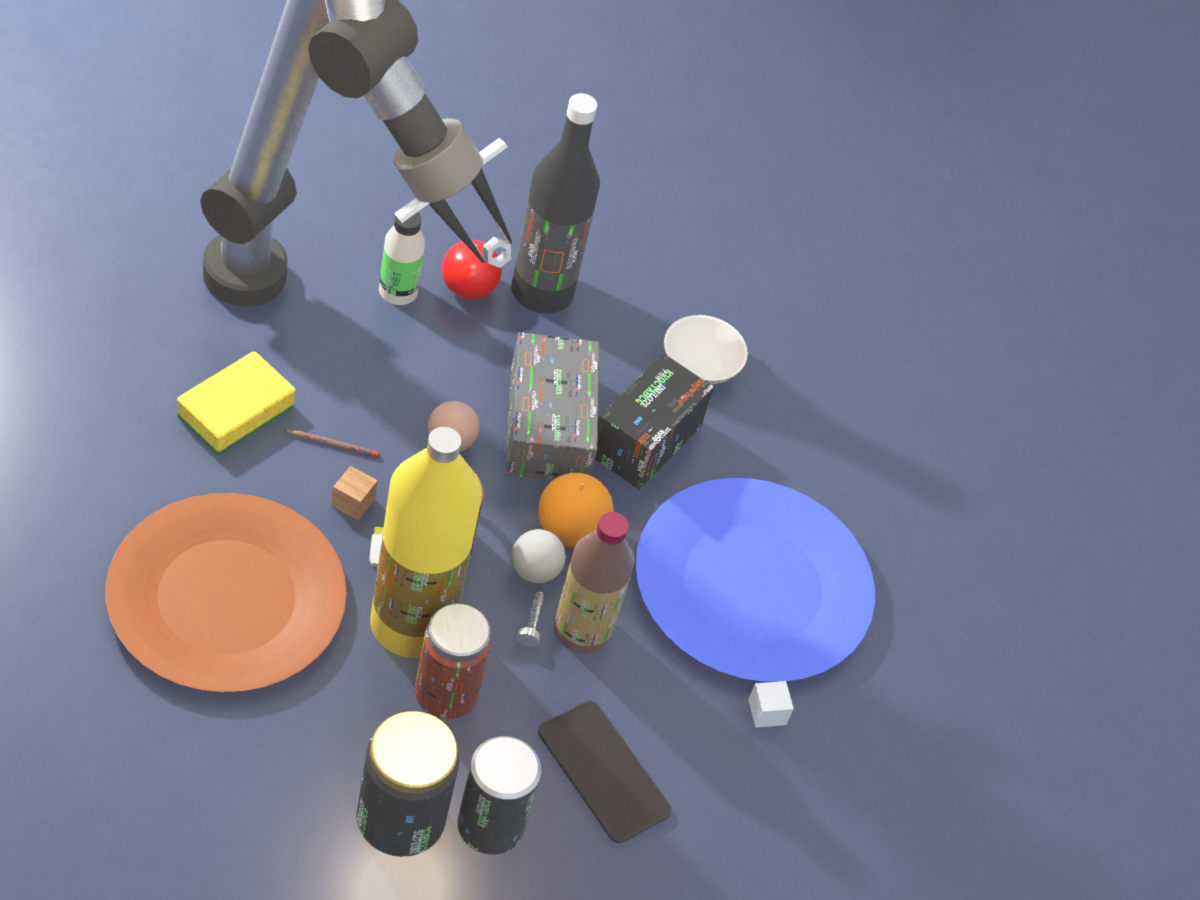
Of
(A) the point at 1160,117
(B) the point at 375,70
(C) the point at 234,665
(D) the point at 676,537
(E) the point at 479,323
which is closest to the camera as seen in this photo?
(B) the point at 375,70

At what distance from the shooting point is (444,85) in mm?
2671

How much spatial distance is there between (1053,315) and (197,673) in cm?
116.2

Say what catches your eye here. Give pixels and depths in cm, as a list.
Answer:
- block (770, 704): 214.7 cm
- box (552, 407): 229.8 cm

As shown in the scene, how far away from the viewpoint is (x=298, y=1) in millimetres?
2025

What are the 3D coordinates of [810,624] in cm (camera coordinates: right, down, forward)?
(22.6, 18.8, 225.2)

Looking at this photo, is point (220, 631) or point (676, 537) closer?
point (220, 631)

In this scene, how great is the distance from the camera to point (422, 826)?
1.963 metres

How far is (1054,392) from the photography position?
99.35 inches

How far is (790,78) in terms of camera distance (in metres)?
2.790

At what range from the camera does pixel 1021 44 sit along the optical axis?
2.914 meters

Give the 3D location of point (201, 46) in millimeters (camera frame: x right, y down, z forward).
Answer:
(-502, -509, 2641)

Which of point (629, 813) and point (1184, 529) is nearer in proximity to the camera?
point (629, 813)

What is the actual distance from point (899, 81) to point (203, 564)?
1212mm

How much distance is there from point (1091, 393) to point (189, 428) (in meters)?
1.072

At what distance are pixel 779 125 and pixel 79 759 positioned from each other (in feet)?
4.109

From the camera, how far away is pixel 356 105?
2.623 meters

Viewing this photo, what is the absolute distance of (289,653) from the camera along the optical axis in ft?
6.935
